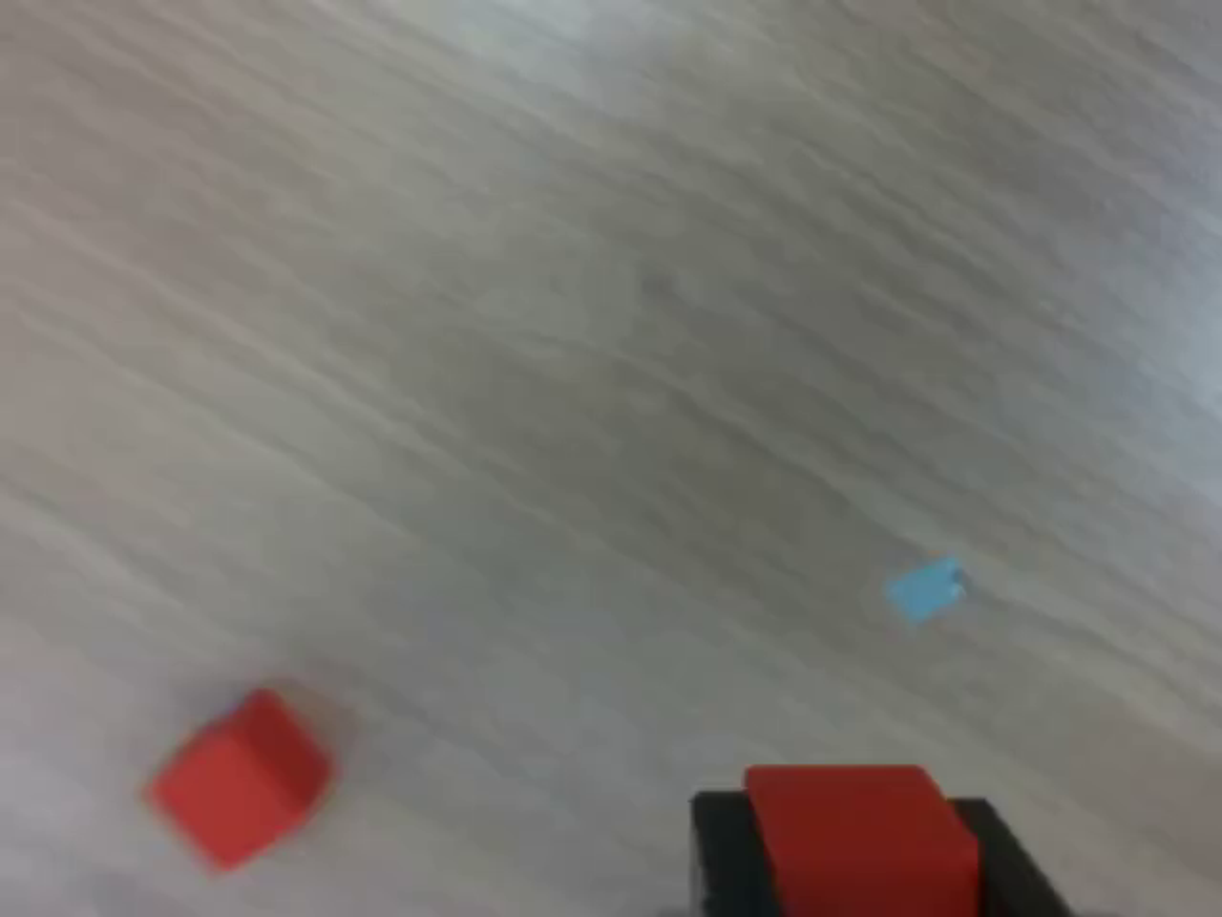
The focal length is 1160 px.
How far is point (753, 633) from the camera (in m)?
0.26
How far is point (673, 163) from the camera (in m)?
0.23
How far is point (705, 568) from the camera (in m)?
0.26
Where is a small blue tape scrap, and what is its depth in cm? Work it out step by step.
Location: (925, 591)
Edge pixels: (895, 607), (963, 572)
Size in the image = √((963 - 895)² + (607 - 572)²) = 76 px
Real size ≈ 1.6 cm
Distance = focal length × real size / size in the image = 1160 × 1.6 / 76 = 24.4 cm
